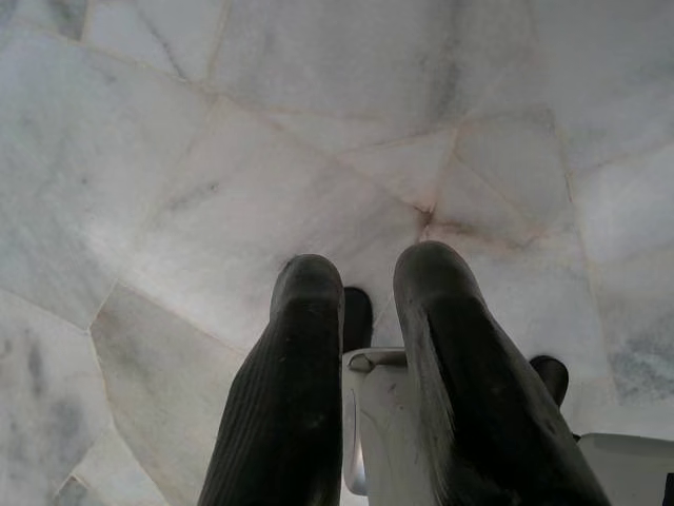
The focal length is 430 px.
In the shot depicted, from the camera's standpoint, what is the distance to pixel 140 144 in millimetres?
647

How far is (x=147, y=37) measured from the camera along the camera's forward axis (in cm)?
64.2

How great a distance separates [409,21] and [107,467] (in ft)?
2.720

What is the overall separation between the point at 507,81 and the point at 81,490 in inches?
35.94

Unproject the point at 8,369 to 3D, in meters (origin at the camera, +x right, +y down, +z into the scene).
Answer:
(-0.514, 0.186, 0.656)

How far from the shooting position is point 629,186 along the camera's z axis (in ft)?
2.136

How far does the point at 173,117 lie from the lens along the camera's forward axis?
25.40 inches

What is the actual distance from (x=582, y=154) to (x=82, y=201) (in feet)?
2.528

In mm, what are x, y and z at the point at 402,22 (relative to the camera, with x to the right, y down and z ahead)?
(95, -344, 644)

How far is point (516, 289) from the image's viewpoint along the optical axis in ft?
2.121

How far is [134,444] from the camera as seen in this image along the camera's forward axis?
0.656 metres

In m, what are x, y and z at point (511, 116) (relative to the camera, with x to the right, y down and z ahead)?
(0.260, -0.202, 0.647)

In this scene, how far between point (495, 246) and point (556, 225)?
100 mm

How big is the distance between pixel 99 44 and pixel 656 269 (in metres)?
0.918

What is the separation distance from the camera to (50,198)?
2.135ft

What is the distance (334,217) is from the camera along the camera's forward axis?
2.118 ft

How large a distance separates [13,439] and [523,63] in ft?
3.210

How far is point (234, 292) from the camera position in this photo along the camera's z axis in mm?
650
